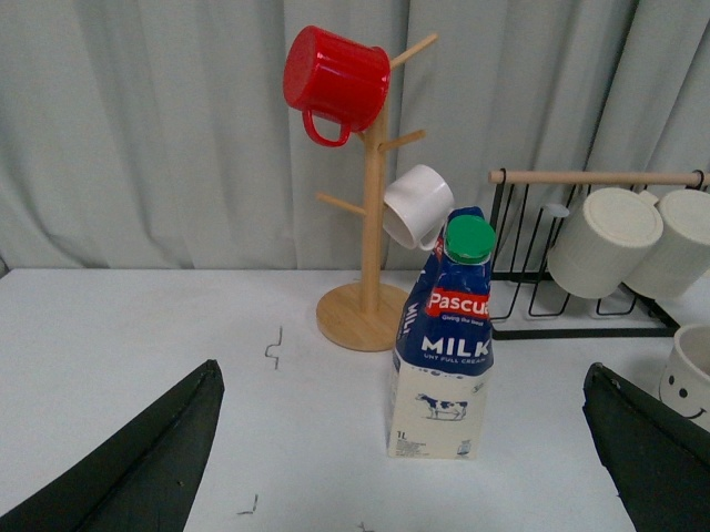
If the photo were mistakenly rotated 180 degrees and then flipped top-to-bottom, which side of centre would the green cap at x=469, y=233 be on, right or left? left
Which one, the cup or the green cap at x=469, y=233, is not the rightmost of the two? the cup
For a loop over y counting up from 0 in top-left-origin pixel coordinates, which is reached first, the cup or the green cap at x=469, y=233? the cup
With y pointing up, when moving the mouse from the cup to the green cap at x=469, y=233, is the vertical offset negative or positive? negative
